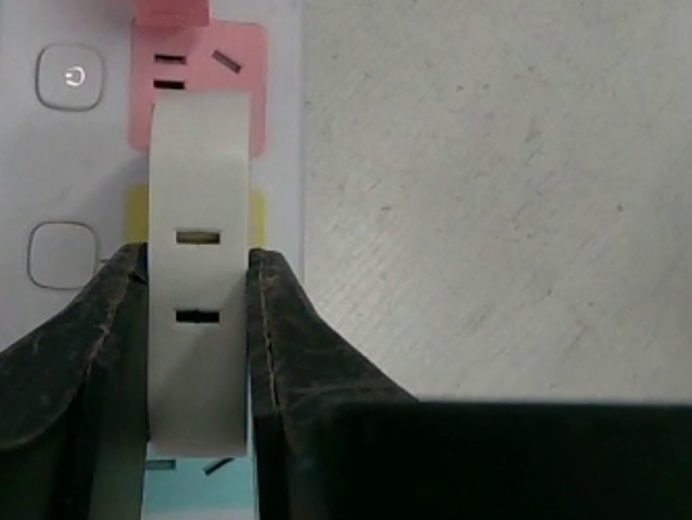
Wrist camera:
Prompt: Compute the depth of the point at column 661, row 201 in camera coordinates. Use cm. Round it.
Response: 28

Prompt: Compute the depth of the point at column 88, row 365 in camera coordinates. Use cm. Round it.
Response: 9

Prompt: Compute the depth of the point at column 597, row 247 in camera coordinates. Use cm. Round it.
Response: 27

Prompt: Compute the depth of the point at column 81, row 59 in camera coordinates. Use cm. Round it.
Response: 19

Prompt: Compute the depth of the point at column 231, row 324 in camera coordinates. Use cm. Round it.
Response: 11

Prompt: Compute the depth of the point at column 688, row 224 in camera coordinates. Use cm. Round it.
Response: 29

